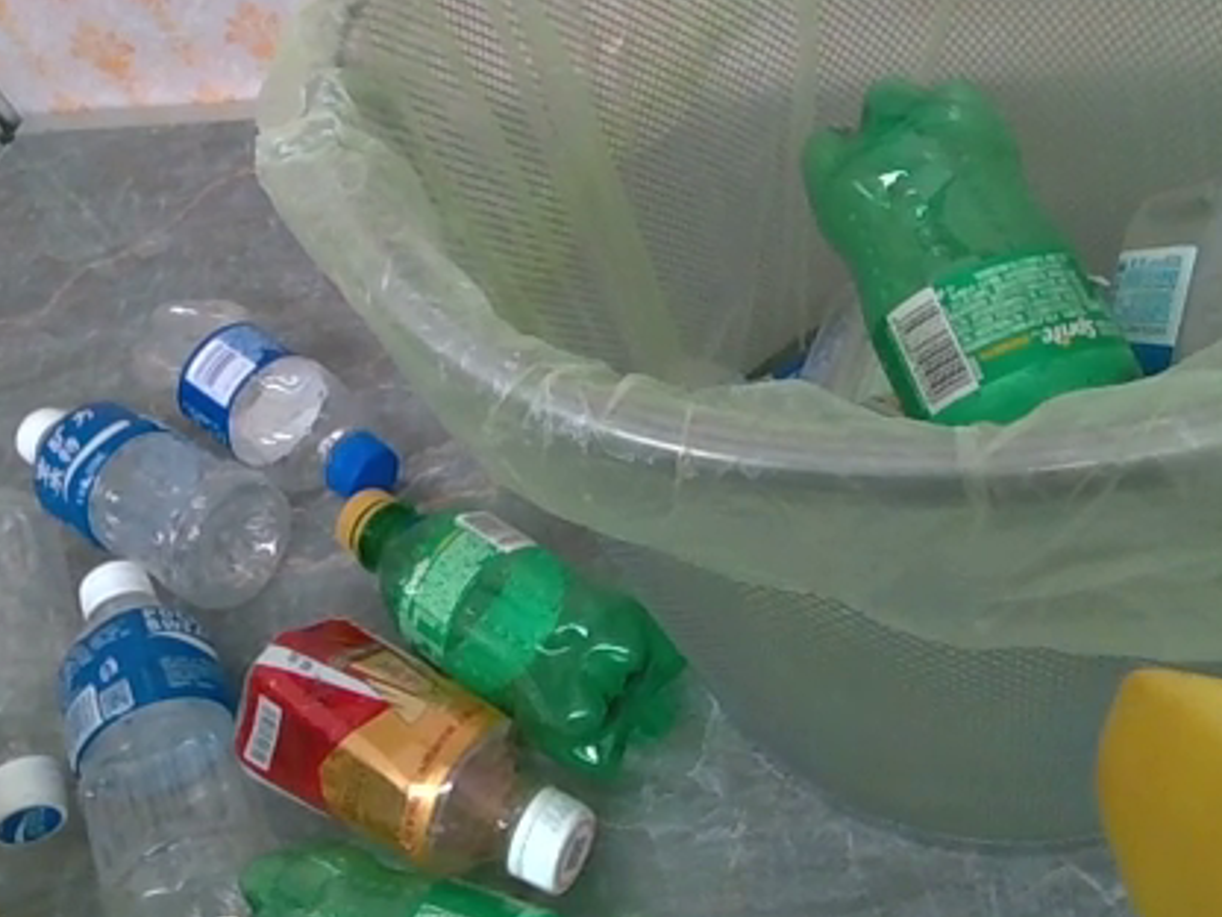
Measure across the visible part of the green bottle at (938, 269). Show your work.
Physical size ≈ 5.6 cm
Endpoints: (863, 313), (1042, 211)
Size in the image = √((1042 − 863)² + (313 − 211)²) = 206 px
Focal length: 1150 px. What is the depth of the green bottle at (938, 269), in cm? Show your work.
Depth = focal length × physical size / size in the image = 1150 × 5.6 / 206 = 31.3 cm
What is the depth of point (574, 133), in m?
0.35
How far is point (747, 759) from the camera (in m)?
0.41
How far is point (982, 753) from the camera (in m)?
0.29
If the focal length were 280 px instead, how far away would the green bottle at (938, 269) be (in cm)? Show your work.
Depth = focal length × physical size / size in the image = 280 × 5.6 / 206 = 7.6 cm
